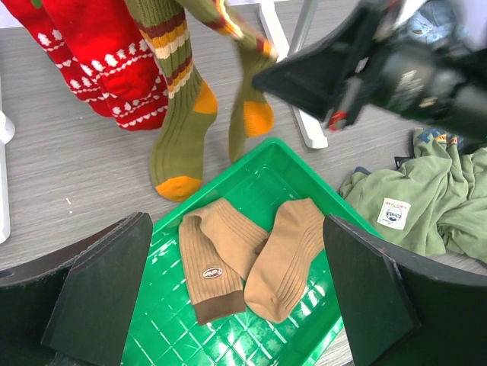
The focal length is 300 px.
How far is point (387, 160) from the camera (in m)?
0.55
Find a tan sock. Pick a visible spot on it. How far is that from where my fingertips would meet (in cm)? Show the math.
Where the fingertips would meet: at (237, 221), depth: about 14.9 cm
Tan sock: at (278, 277), depth: about 40.1 cm
Ahead = object depth - fingertip depth = 40.1 - 14.9 = 25.2 cm
Right of the fingertips: about 4.9 cm
Down from the fingertips: about 10.7 cm
Total distance = sqrt(ahead^2 + right^2 + down^2) = sqrt(25.2^2 + 4.9^2 + 10.7^2) = 27.8 cm
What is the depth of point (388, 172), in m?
0.47
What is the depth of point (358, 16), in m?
0.21
